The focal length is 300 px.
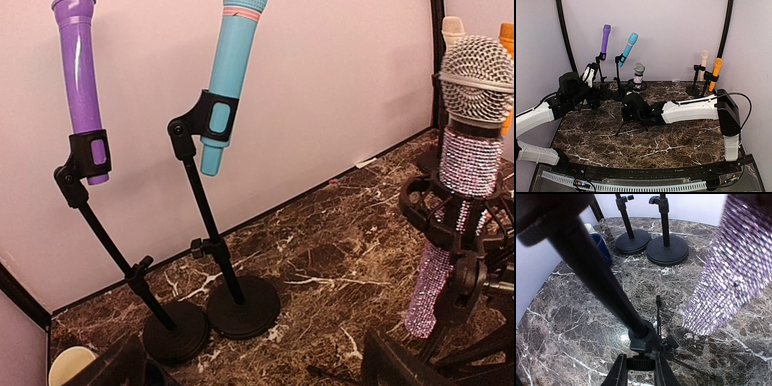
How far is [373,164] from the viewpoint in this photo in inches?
26.70

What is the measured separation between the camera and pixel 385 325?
358mm

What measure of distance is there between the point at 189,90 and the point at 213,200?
216 mm

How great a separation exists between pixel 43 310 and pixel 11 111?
0.42 meters

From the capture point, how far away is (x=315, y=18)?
491mm

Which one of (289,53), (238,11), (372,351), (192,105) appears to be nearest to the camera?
(372,351)

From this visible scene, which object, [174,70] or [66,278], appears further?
[66,278]

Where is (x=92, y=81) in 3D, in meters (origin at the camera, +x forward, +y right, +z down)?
(0.254, -0.167, -0.115)

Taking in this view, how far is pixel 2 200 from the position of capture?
0.38 metres

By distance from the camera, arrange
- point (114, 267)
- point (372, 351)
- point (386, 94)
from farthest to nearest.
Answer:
point (386, 94), point (114, 267), point (372, 351)

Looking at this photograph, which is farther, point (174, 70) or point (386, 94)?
point (386, 94)

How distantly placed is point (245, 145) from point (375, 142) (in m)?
0.37

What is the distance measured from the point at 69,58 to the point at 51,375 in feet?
1.32

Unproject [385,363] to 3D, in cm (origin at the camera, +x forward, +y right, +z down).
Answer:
(7.3, 3.9, 5.1)

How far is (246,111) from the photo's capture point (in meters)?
0.52

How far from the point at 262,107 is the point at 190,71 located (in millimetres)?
151

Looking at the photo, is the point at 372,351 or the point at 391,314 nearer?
the point at 372,351

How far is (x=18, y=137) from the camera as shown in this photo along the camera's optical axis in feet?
1.17

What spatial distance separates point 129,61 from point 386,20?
563mm

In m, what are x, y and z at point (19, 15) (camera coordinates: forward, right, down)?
(0.275, -0.343, -0.262)

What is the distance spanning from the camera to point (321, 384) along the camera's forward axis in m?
0.31

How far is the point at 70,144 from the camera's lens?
0.841ft

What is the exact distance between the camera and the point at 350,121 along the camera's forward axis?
2.102 ft
